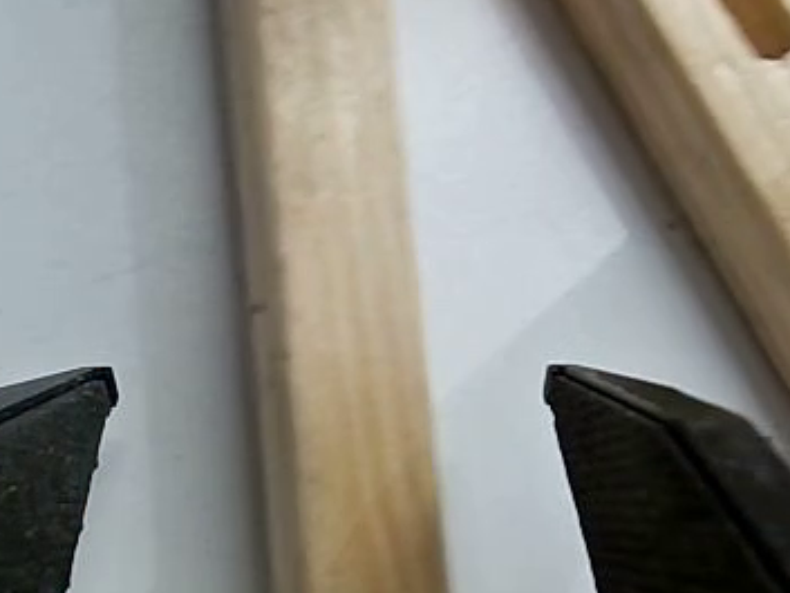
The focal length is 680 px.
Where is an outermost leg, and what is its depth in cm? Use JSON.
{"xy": [309, 162], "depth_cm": 10.7}
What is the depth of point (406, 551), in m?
0.101
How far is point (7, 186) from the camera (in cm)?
11.1
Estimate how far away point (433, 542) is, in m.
0.102
